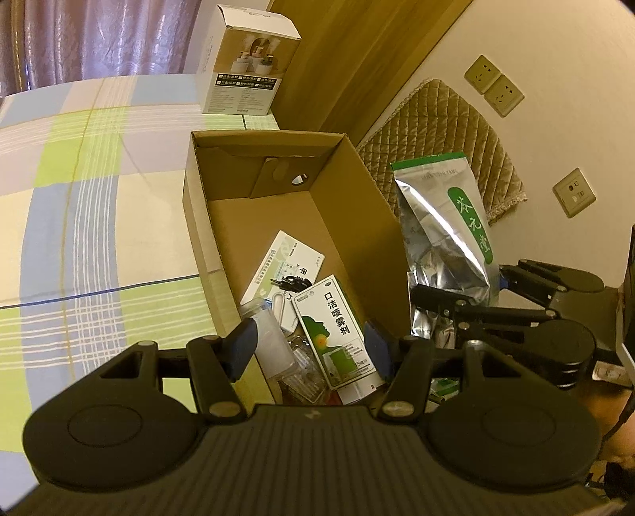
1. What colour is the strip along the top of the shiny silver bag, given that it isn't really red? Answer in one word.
Green
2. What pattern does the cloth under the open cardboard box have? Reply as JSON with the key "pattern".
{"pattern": "plaid"}
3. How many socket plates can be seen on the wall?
There are three socket plates on the wall.
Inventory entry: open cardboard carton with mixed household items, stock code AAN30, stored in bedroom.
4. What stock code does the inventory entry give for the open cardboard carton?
The stock code given for the carton is AAN30.
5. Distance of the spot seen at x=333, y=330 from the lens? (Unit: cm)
29.8
